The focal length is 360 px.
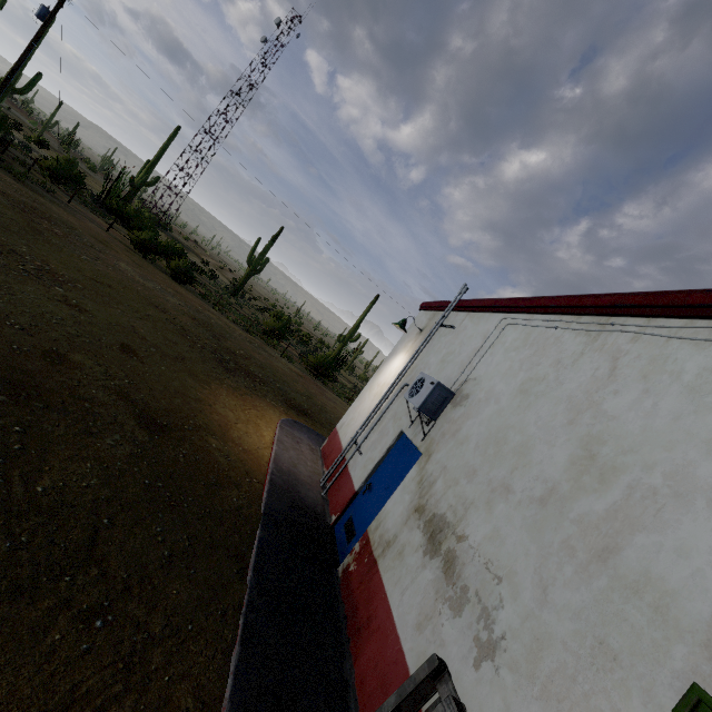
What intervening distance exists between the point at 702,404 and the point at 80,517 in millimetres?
5403

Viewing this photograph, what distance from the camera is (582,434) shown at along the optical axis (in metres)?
3.28

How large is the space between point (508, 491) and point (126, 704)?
3486 millimetres

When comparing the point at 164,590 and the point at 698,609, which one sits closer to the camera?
the point at 698,609

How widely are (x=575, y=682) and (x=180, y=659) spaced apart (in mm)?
2942

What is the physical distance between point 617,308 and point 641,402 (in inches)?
48.7

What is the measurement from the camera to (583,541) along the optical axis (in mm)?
2709

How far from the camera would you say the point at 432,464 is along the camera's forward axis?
16.4ft

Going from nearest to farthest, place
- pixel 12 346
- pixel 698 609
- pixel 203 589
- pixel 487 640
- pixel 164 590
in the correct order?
1. pixel 698 609
2. pixel 487 640
3. pixel 164 590
4. pixel 203 589
5. pixel 12 346

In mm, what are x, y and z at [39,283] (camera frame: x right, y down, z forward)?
(-6869, -1582, 7727)

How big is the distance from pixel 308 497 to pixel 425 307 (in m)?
5.59

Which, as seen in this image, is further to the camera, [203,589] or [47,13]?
[47,13]

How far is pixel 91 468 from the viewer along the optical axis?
4.07m

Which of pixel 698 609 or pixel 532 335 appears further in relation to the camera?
pixel 532 335

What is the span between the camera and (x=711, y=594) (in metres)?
1.98

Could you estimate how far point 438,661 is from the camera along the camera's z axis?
9.68ft

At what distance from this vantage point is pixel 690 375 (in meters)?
2.79

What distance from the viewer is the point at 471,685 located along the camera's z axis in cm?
276

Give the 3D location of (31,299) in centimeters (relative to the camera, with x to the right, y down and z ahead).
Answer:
(-612, -106, 672)

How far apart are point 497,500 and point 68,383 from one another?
5.99 m

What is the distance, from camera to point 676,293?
3.24 m

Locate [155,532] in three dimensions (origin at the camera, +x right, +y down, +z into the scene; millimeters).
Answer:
(-2173, 1908, 3852)

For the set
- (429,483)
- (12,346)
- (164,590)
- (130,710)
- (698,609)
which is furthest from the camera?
(12,346)
